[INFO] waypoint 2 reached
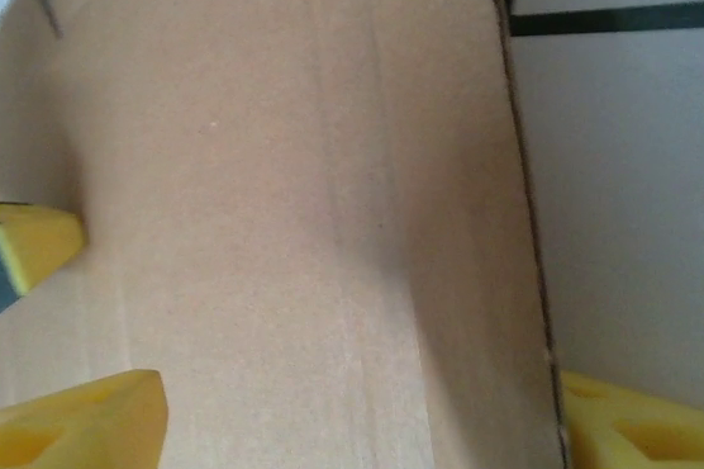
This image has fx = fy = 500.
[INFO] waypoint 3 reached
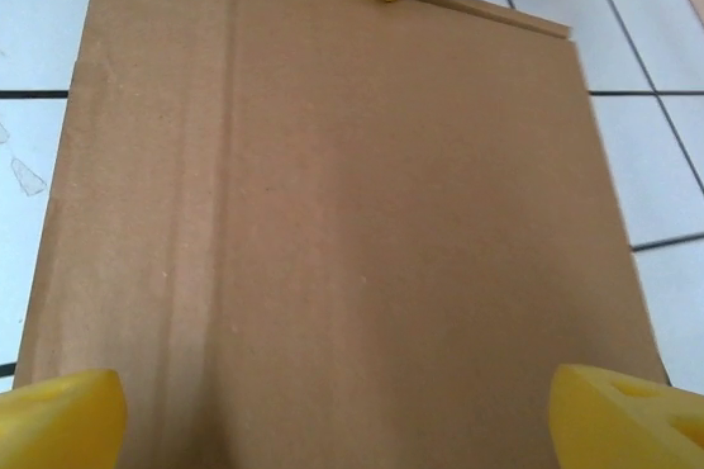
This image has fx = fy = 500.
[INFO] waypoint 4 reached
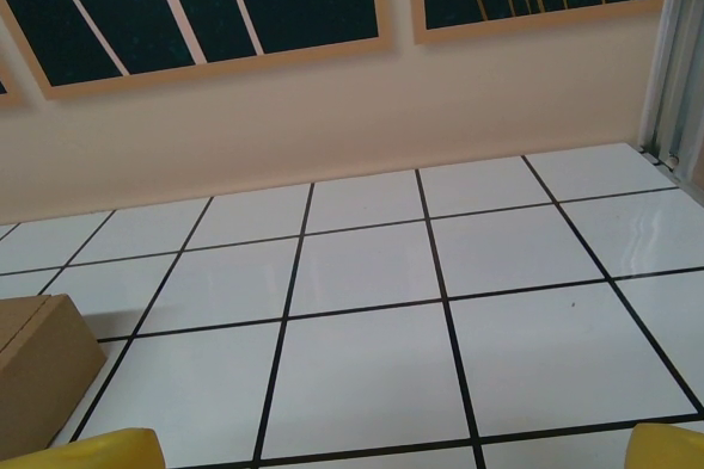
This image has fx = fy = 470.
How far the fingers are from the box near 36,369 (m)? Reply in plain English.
0.222 metres from the fingertips.
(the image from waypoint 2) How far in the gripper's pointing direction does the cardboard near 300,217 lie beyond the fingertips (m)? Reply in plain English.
Approx. 0.056 metres.
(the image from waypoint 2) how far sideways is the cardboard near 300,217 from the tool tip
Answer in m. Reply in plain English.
Roughly 0.009 metres to the left for the cardboard near 300,217.
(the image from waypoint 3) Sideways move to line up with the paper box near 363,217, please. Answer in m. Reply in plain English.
Approximately 0.010 metres to the right.
